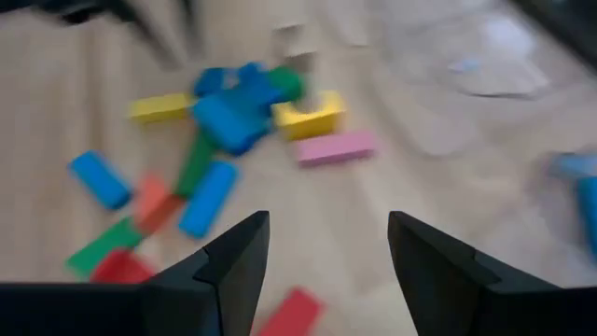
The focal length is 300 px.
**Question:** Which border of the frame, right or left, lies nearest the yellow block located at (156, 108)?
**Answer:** Left.

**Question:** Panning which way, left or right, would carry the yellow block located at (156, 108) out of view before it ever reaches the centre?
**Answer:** Right.

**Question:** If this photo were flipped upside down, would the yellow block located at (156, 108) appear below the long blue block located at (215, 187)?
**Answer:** Yes.

